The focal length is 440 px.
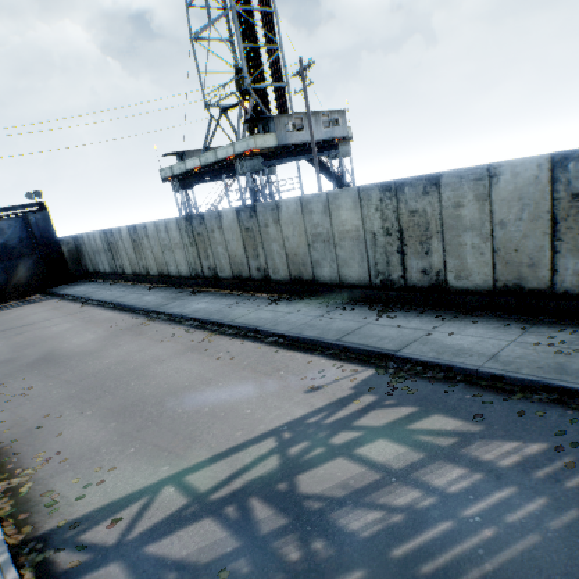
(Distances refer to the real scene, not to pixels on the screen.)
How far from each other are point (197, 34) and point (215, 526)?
123ft

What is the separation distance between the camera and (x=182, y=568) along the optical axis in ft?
16.2

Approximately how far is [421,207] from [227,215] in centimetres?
872

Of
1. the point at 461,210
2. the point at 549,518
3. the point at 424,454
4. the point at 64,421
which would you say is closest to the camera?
the point at 549,518

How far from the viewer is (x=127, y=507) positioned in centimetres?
628

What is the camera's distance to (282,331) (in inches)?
497

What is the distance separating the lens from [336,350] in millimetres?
10866

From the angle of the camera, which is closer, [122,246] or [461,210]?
[461,210]

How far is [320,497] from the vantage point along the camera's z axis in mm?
5777

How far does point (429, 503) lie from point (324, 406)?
317 centimetres

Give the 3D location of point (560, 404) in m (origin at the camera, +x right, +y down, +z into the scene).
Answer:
(4.28, 1.85, 6.97)

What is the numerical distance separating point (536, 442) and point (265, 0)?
37.6m

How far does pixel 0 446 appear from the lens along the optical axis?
9.05 meters

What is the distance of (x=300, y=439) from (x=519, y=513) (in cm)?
341

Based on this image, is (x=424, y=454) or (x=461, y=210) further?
(x=461, y=210)

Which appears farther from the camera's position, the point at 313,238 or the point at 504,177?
the point at 313,238

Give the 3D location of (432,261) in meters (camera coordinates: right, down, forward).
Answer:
(3.70, -0.66, 11.80)

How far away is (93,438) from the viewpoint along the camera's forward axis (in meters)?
8.67

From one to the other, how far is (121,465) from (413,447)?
16.3 feet

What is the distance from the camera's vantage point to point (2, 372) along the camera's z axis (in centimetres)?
1449

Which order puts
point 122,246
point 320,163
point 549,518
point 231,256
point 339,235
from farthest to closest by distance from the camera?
1. point 320,163
2. point 122,246
3. point 231,256
4. point 339,235
5. point 549,518

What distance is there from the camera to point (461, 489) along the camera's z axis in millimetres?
5487

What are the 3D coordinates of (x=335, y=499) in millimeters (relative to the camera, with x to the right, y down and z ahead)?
(615, 2830, 5699)
